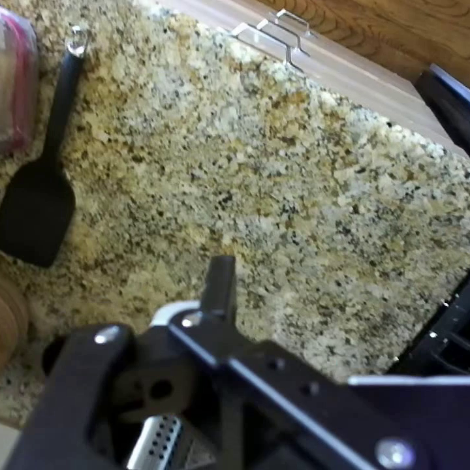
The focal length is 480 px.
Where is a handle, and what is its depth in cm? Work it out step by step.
Location: (76, 44)
Edges: (48, 161), (80, 29)
Size in the image = √((80 − 48)² + (161 − 29)²) = 136 px
True size ≈ 17.1 cm
Distance = focal length × true size ÷ size in the image = 480 × 17.1 ÷ 136 = 60.4 cm
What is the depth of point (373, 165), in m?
0.592
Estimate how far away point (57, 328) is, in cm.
76.7
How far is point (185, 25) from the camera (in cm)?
54.1
